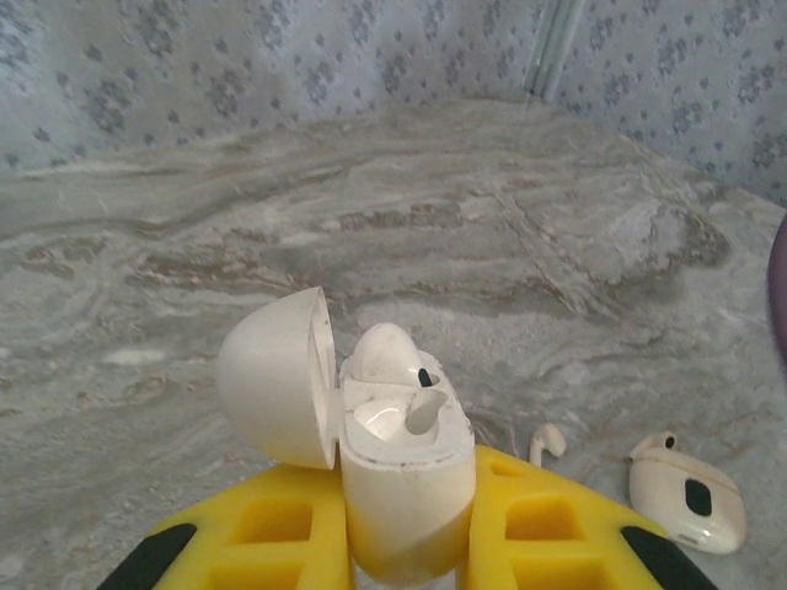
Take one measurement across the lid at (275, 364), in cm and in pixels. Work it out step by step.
True span ≈ 2.6 cm
Edge pixels: (270, 304), (284, 461)
Span in pixels = √((284 − 270)² + (461 − 304)²) = 158 px
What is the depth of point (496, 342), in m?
0.330
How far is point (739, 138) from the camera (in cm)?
64.5
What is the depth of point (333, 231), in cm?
40.3
